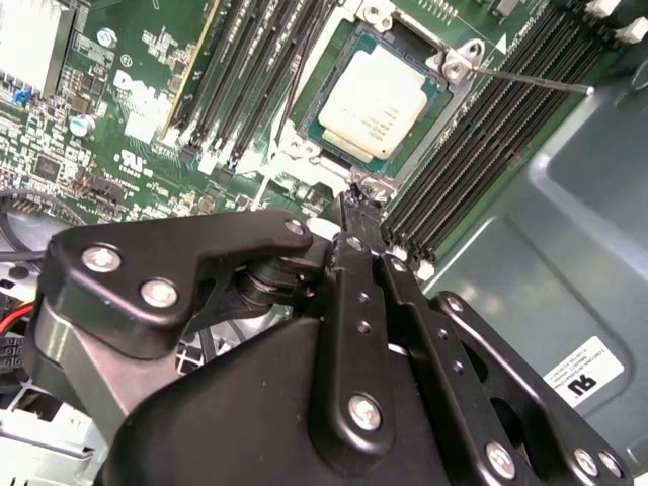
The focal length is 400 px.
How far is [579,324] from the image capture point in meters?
0.15

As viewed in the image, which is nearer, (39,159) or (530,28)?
(530,28)

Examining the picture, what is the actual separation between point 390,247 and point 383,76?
91 millimetres

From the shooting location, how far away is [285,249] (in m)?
0.11

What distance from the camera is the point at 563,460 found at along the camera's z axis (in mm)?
80

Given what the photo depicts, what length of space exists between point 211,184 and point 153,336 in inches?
6.42

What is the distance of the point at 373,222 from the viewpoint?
0.15m

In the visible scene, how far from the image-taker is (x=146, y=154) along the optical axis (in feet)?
0.68

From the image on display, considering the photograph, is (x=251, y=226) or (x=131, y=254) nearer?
(x=131, y=254)

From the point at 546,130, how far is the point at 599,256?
8.1 centimetres

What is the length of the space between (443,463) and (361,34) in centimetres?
17.0

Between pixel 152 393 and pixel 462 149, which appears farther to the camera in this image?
pixel 462 149

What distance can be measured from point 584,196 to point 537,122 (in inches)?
1.91

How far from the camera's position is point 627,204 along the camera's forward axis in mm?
161

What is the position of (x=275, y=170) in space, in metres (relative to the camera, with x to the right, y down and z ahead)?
(-0.025, -0.038, 0.215)

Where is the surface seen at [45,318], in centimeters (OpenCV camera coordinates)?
(-4.8, 1.3, 6.9)

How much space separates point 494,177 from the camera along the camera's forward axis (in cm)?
21.9

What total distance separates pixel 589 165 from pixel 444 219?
0.245 ft

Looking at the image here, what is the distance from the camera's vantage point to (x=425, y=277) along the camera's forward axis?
0.23 meters

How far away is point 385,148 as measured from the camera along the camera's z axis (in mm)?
202

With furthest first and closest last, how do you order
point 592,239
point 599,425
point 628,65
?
point 628,65 > point 592,239 > point 599,425

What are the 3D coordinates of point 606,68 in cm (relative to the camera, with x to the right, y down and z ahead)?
(13.8, -8.4, 19.2)

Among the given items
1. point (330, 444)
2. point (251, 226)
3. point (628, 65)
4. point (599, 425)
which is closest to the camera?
point (330, 444)
